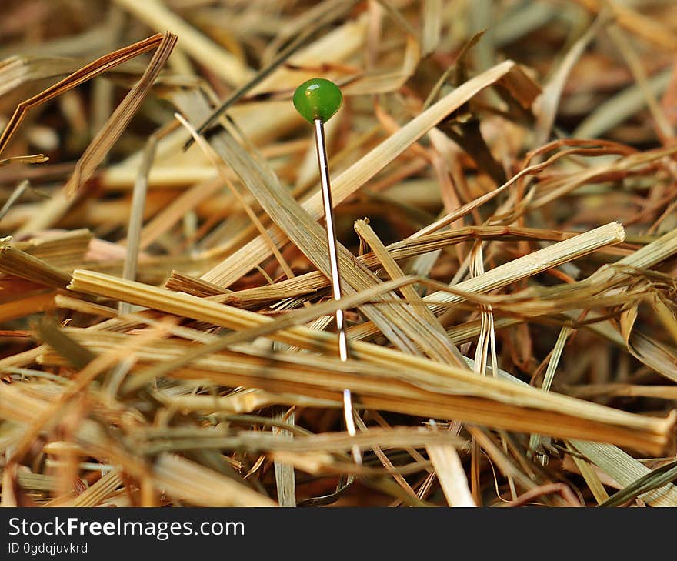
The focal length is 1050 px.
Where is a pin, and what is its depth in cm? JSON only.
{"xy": [321, 111], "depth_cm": 8.9}
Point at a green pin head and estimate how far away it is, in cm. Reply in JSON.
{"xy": [318, 99], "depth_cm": 8.8}
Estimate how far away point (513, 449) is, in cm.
8.0
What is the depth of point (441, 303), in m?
0.09
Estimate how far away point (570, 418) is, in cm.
7.6
